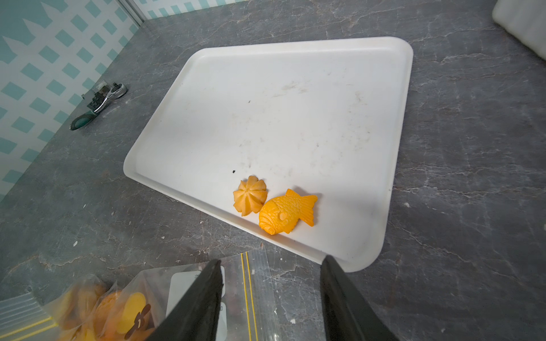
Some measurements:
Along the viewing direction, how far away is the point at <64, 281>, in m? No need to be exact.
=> Roughly 0.27 meters from the viewpoint.
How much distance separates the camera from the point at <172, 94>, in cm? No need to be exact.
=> Looks like 37 centimeters.
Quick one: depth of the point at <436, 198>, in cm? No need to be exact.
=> 17 centimeters.
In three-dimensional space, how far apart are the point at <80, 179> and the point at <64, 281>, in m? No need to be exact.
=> ~0.18 meters
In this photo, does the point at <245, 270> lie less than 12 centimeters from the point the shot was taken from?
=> no
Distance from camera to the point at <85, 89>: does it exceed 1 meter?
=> no
